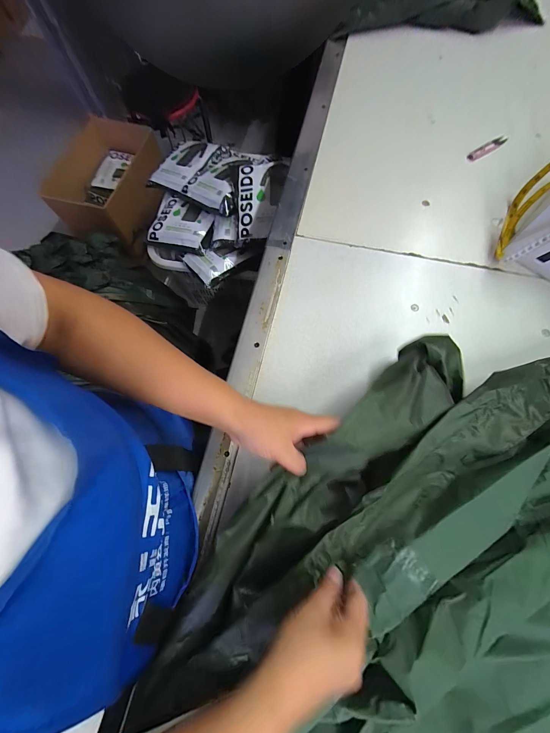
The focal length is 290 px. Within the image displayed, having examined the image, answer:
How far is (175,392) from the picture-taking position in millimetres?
298

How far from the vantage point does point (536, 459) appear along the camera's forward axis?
0.330 meters

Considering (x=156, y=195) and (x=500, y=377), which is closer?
(x=500, y=377)

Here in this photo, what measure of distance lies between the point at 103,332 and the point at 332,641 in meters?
0.342

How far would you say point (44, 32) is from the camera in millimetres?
1329

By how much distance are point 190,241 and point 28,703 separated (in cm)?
107.6

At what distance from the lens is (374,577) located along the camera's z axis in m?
0.324

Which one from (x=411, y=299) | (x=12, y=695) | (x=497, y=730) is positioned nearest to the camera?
(x=12, y=695)

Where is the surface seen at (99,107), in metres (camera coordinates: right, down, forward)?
(-0.861, -1.272, 1.442)

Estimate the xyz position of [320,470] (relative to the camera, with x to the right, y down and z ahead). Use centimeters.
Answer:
(5.1, 11.7, 33.2)

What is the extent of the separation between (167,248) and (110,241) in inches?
7.23

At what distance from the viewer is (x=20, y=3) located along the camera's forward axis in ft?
4.327

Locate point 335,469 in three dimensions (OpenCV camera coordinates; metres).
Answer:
(0.067, 0.116, 0.330)

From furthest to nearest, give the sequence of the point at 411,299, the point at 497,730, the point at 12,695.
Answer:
the point at 411,299 → the point at 497,730 → the point at 12,695

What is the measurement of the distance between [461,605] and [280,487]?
0.222 m

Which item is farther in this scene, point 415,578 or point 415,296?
point 415,296

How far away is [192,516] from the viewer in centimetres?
38.4

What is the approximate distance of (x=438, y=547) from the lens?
1.033ft

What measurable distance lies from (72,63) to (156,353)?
1857mm

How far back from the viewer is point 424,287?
534mm

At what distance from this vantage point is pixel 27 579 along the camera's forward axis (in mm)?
140

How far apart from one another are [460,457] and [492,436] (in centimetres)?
4.6

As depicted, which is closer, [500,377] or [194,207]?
[500,377]
